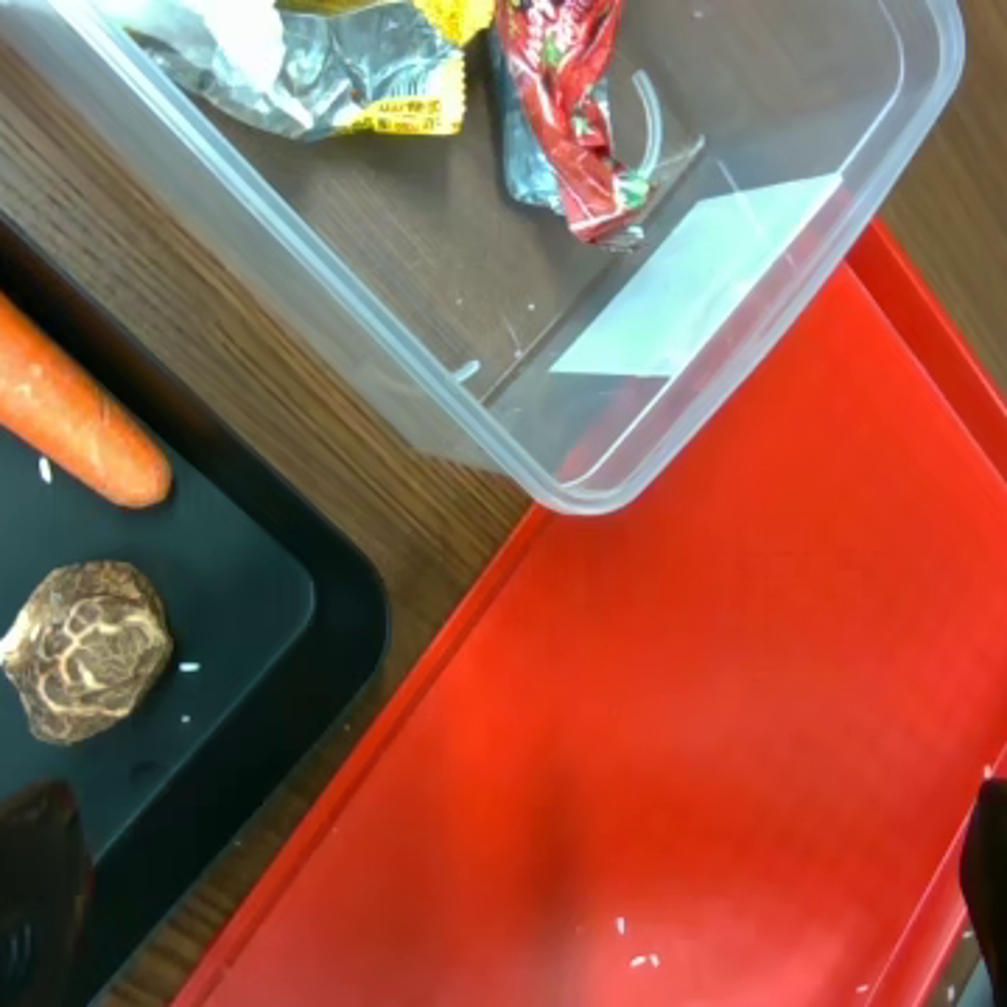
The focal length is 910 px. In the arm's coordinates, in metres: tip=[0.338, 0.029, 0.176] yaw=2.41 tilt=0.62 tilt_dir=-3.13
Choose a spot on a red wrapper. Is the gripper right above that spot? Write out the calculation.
Red wrapper: at (577, 40)
Going straight down, the gripper lands at: (226, 589)
Error right in the picture: about 0.105 m
Error up in the picture: about 0.171 m
Picture right, in the arm's axes = (cos(yaw), sin(yaw)) = (cos(2.41), sin(2.41)) = (-0.744, 0.668)
Picture up, in the arm's axes = (-sin(yaw), cos(yaw)) = (-0.668, -0.744)
Move = error right * picture right + error up * picture up = 0.105 * (-0.744, 0.668) + 0.171 * (-0.668, -0.744) = (-0.192, -0.057) m
Goal = tip + move = (0.338, 0.029) + (-0.192, -0.057) = (0.146, -0.028) m
Length of the move = sqrt((-0.192)^2 + (-0.057)^2) = 0.200 m
Lined up (within 0.02 m)? 0.200 >= 0.02, so no
